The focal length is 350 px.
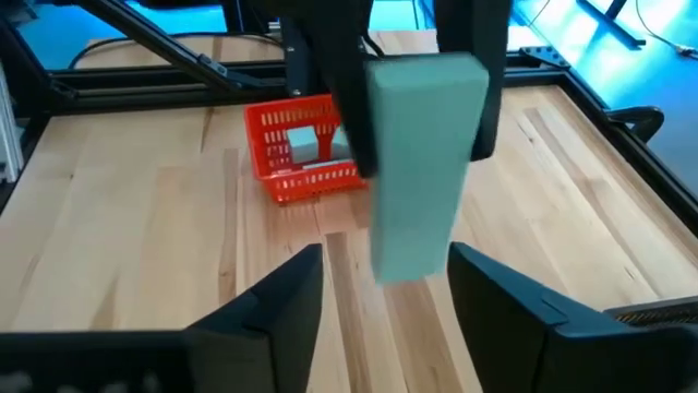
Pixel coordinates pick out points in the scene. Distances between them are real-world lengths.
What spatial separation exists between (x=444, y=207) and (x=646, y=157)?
48.2 centimetres

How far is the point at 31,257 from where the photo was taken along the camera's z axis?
1.073 feet

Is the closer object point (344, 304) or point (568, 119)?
point (344, 304)

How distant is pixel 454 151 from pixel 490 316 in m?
0.048

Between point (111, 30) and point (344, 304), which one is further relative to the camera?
point (111, 30)

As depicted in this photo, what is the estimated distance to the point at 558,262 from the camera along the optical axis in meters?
0.364

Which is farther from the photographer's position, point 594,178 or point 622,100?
point 622,100

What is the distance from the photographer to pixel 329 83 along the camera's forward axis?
10.4cm

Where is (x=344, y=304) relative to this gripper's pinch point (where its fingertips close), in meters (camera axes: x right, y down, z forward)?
(-0.022, 0.079, 0.212)

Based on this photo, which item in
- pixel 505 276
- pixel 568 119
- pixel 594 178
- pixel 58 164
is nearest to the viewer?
pixel 505 276

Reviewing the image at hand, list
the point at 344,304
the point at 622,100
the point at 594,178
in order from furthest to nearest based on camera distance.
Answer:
1. the point at 622,100
2. the point at 594,178
3. the point at 344,304

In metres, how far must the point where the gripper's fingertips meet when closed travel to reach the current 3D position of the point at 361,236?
0.259

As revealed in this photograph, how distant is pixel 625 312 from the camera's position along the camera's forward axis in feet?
0.917

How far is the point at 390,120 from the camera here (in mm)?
94

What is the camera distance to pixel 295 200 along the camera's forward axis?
0.389 m

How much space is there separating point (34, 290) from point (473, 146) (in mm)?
389

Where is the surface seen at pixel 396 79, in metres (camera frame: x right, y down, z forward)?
(0.010, -0.030, 0.091)

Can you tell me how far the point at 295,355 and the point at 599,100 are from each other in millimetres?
598

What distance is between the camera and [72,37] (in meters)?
0.555

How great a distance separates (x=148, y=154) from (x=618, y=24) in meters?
3.402

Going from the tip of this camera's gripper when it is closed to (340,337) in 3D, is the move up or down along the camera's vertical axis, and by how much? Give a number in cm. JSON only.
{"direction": "down", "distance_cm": 10.2}

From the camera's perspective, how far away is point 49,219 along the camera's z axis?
0.353 m

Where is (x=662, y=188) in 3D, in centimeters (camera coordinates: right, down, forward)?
(37.4, -1.0, 42.9)

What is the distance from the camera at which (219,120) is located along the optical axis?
1.518ft

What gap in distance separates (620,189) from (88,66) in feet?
2.446

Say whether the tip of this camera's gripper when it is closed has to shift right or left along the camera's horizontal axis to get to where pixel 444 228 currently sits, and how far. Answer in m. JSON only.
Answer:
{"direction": "right", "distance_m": 0.021}

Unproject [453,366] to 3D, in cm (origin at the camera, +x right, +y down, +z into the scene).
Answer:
(8.1, 14.2, 29.5)
